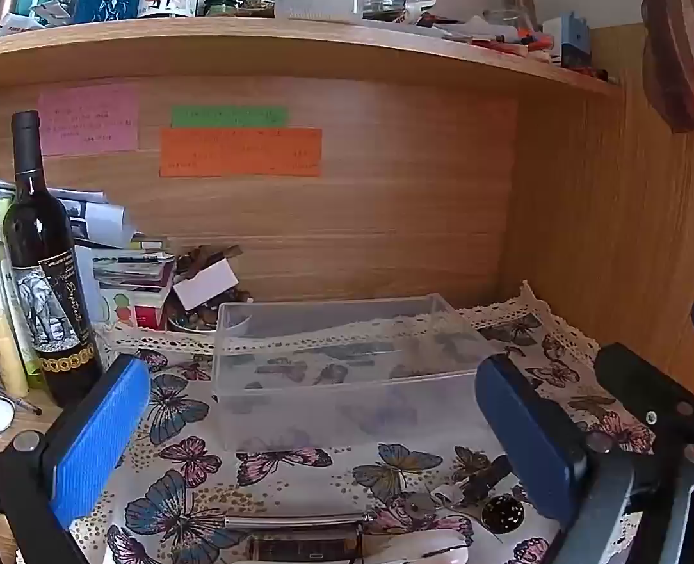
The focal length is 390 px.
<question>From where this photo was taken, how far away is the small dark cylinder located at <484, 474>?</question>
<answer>The small dark cylinder located at <484, 474> sits about 28.1 centimetres away.</answer>
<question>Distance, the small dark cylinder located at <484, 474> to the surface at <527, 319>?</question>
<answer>Roughly 32.3 centimetres in a straight line.</answer>
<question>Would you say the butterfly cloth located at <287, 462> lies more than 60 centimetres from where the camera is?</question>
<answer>Nope</answer>
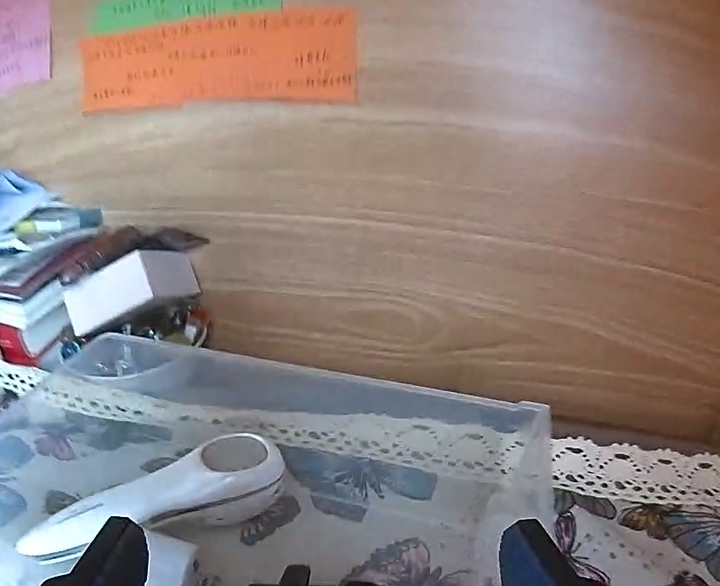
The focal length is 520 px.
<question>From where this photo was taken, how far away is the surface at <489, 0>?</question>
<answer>The surface at <489, 0> sits about 27.6 centimetres away.</answer>
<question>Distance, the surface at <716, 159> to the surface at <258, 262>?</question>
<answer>Roughly 32.5 centimetres in a straight line.</answer>
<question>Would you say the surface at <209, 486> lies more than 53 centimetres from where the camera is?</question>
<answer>Nope</answer>
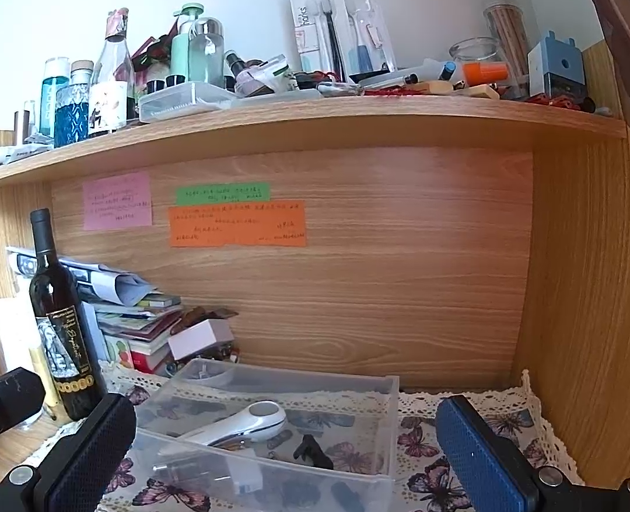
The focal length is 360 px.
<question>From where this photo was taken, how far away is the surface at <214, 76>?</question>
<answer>The surface at <214, 76> sits about 36.1 centimetres away.</answer>
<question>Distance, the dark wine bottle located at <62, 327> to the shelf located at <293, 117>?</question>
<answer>Roughly 36.6 centimetres in a straight line.</answer>
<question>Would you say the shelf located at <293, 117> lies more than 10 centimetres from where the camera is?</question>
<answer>Yep</answer>
